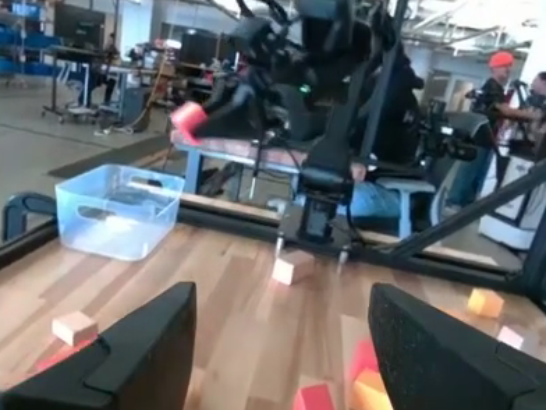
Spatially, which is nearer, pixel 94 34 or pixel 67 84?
pixel 94 34

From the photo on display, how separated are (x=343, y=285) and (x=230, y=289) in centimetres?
17.8

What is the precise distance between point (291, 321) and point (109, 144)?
4.63 metres

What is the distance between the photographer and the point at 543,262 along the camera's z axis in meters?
0.72

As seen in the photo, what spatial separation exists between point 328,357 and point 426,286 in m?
0.31

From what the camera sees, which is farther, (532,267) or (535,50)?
(535,50)

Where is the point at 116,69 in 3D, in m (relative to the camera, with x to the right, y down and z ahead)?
(-1.741, -1.501, 4.976)

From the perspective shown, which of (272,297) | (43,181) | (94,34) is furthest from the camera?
(94,34)

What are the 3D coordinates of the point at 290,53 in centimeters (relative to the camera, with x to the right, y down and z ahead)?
(1.8, -16.3, 49.8)

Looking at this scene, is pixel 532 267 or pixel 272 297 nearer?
pixel 272 297

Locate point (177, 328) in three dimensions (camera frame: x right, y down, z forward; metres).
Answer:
(-0.018, 0.023, 0.082)

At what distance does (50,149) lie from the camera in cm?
443.5

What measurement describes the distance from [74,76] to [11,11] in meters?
0.88

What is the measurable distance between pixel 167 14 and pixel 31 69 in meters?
1.61

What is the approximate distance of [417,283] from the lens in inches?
28.44

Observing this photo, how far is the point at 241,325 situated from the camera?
0.50 m

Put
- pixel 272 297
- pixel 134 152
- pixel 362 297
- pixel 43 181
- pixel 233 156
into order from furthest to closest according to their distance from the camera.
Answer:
pixel 134 152 > pixel 43 181 > pixel 233 156 > pixel 362 297 > pixel 272 297

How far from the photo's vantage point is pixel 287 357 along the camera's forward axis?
460 mm

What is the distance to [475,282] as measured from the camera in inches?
29.69

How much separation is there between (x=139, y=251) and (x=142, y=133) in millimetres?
4841

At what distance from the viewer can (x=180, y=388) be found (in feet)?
0.29

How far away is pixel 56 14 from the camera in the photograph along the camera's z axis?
4699 millimetres

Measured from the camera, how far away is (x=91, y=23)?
485.9 centimetres
